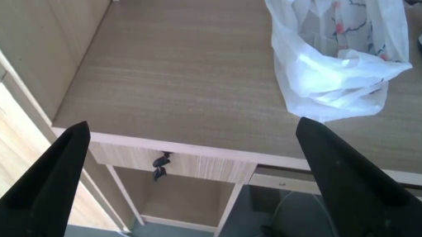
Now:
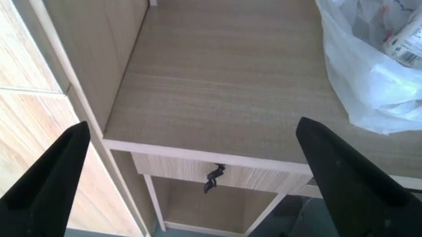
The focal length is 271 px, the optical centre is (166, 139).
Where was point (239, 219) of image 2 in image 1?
[214, 213]
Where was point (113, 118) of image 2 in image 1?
[64, 107]
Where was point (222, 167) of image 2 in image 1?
[167, 154]
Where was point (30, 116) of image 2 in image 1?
out of view
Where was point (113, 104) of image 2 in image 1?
[65, 94]
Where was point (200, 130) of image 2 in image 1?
[144, 119]
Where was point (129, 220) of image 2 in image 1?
[100, 212]
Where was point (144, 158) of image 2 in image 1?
[99, 147]
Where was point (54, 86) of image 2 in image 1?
out of view
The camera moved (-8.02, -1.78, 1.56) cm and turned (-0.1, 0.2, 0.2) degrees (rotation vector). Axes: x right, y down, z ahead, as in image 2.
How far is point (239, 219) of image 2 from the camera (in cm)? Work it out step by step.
Same point in image 1: (214, 213)
Lens distortion: small
Corrected for the turn = (214, 213) rotated by (0.1, -0.2, -0.2) degrees = (213, 212)
Shift in x = 213 - 239 = -26 px
Pixels from centre = 213 - 166 = 47 px
Depth = (focal length * move right - pixels from centre * move ahead) / shift = (271 * (-8.02) - 47 * 1.56) / (-26) = (-2173.42 - 73.32) / (-26) = -2246.74 / (-26) = 86.4 cm
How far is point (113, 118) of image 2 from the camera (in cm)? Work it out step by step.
Same point in image 1: (64, 107)
Lens distortion: small
Corrected for the turn = (64, 107) rotated by (0.1, -0.2, -0.2) degrees = (63, 107)
Shift in x = 63 - 113 = -50 px
Pixels from centre = 63 - 166 = -103 px
Depth = (focal length * move right - pixels from centre * move ahead) / shift = (271 * (-8.02) - (-103) * 1.56) / (-50) = (-2173.42 - (-160.68)) / (-50) = -2012.74 / (-50) = 40.3 cm
